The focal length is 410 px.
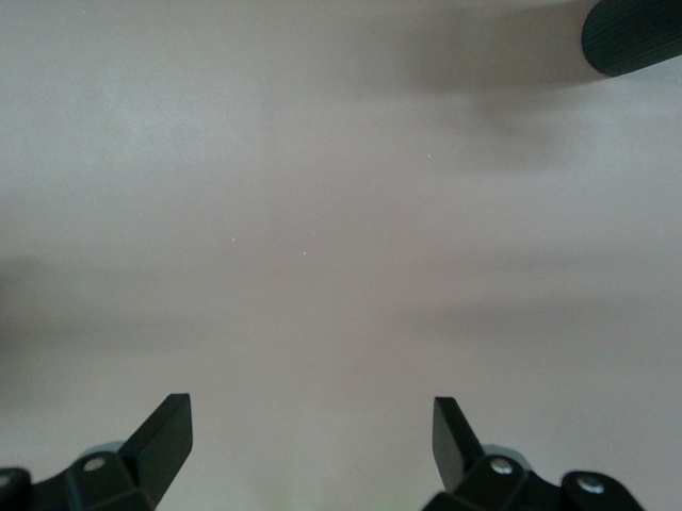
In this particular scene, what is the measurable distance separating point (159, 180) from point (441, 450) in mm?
520

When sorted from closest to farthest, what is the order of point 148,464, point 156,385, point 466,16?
1. point 148,464
2. point 466,16
3. point 156,385

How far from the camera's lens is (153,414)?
13.2 centimetres

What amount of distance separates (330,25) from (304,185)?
19.7 centimetres

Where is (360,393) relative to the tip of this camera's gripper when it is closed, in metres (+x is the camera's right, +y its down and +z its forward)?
(0.035, 0.138, 0.435)

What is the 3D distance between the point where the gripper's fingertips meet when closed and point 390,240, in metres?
0.402

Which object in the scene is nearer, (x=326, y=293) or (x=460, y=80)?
(x=460, y=80)

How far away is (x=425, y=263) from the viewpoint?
556 mm

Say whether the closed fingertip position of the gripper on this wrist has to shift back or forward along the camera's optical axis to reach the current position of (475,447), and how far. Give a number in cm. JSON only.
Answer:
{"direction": "back", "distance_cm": 4.9}

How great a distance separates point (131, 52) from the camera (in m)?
0.510

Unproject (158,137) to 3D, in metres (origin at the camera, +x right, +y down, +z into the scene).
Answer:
(-0.240, -0.155, 0.531)

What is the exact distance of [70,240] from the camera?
1.849 ft

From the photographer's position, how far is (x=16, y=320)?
1.939ft

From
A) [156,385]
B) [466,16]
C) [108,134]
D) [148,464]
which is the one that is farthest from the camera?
[156,385]

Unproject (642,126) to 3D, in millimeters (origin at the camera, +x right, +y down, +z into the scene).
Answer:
(373, -164, 510)

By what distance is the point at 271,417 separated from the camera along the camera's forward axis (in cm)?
61.1

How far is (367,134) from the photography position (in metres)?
0.524

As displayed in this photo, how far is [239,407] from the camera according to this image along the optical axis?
60.9cm

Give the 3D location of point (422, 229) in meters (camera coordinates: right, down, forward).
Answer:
(0.104, -0.037, 0.546)

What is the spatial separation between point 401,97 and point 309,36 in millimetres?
134

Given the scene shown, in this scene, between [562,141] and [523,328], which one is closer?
[562,141]

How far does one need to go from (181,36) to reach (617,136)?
558 mm

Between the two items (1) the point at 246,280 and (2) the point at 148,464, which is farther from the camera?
(1) the point at 246,280

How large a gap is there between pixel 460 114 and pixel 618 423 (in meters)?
0.497

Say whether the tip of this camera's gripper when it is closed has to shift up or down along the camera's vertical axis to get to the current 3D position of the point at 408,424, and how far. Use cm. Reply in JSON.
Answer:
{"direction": "down", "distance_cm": 18.7}

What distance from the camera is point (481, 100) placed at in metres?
0.511

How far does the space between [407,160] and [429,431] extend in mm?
394
